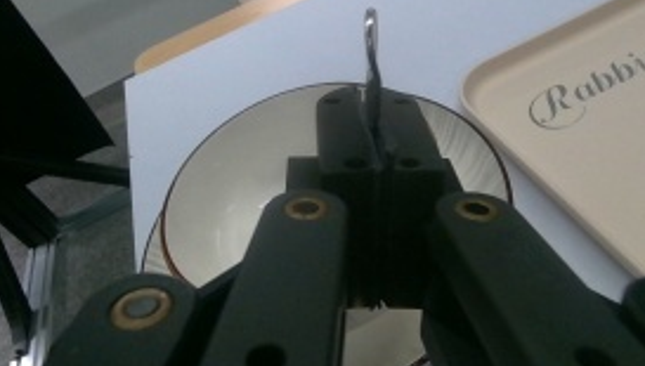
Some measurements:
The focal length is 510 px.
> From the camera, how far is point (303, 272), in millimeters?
approximately 66 millimeters
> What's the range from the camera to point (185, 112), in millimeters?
approximately 410 millimeters
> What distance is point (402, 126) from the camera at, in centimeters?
approximately 10.2 centimeters
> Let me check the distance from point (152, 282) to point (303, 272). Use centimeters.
approximately 1.9 centimeters
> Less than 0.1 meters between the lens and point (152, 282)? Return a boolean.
true
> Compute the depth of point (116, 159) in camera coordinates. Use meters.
approximately 1.615 meters
